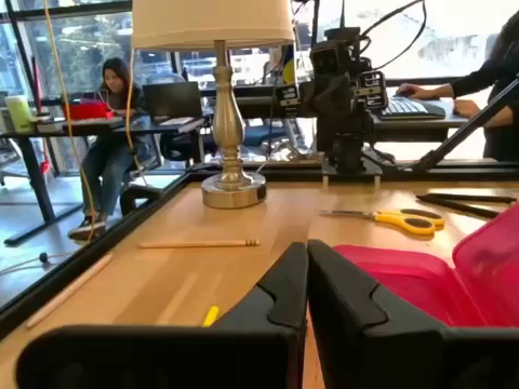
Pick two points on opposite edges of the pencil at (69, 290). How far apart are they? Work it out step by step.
Real size ≈ 14.0 cm
Edges: (26, 327), (111, 256)
Size in pixels = √((111 - 26)² + (327 - 256)²) = 111 px
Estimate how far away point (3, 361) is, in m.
0.32
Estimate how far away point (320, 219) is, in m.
0.58
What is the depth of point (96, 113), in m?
2.63
